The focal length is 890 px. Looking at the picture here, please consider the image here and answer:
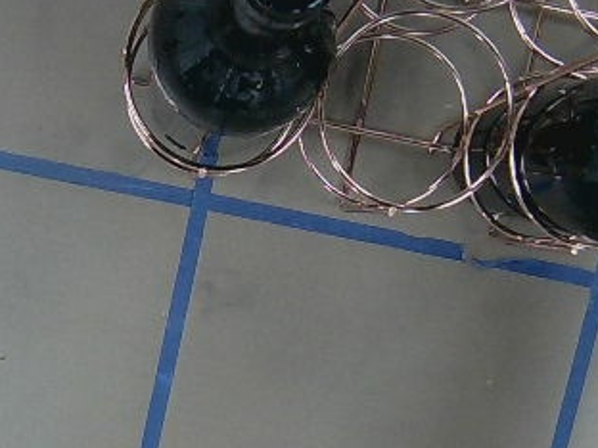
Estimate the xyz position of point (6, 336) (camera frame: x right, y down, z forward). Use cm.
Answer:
(-16.4, 6.2, 48.1)

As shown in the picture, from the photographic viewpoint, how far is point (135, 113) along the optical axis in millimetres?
399

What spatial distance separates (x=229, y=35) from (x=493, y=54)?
249 mm

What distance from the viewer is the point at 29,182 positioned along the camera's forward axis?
0.481 m

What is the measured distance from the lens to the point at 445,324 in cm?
52.3

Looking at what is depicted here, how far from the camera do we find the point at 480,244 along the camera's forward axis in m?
0.524

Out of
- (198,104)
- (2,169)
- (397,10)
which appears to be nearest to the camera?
(198,104)

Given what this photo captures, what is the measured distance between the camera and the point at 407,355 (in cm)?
52.0

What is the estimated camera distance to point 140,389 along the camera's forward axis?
49.5cm

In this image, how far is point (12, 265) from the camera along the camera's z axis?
0.481 m

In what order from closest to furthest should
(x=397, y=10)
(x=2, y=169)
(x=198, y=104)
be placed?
(x=198, y=104), (x=2, y=169), (x=397, y=10)

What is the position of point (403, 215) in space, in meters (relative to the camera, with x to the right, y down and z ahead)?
(0.059, -0.004, 0.517)

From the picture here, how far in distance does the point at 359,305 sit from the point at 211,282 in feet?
0.282

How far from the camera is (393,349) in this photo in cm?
51.9

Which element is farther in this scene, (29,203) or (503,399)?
(503,399)

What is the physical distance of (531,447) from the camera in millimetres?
535

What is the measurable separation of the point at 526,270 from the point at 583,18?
0.143 m

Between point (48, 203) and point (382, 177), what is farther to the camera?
point (382, 177)

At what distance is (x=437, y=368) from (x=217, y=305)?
134mm

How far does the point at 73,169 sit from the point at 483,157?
217mm

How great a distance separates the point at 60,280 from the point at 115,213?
0.161ft

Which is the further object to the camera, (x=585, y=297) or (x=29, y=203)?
(x=585, y=297)

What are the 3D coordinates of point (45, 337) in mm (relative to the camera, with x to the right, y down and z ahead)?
(-143, 64, 485)
